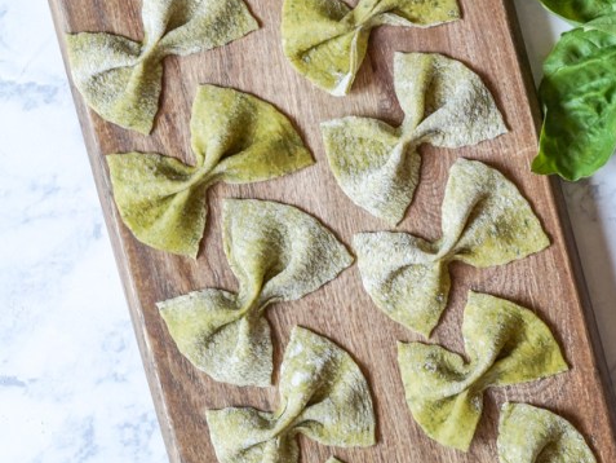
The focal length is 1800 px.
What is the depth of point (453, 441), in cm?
60.1
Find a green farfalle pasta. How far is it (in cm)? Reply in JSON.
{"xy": [218, 158], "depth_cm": 60.0}
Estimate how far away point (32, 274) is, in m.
0.641
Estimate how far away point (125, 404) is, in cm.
64.0
